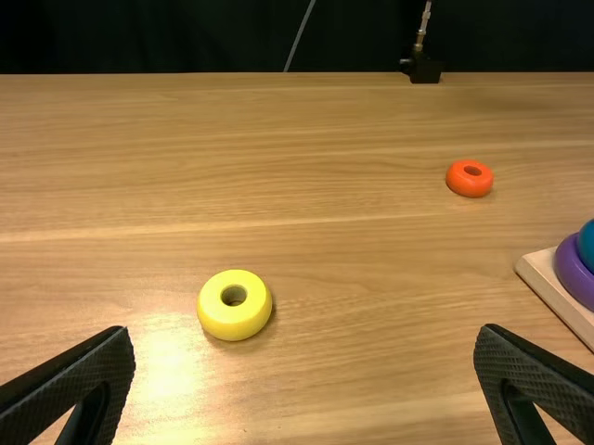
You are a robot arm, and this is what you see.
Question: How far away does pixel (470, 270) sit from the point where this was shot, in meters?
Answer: 0.28 m

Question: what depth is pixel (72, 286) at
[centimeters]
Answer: 25 cm

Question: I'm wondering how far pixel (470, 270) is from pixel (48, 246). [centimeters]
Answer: 33 cm

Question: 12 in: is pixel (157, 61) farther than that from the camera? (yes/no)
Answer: yes

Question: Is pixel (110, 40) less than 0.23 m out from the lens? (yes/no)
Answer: no

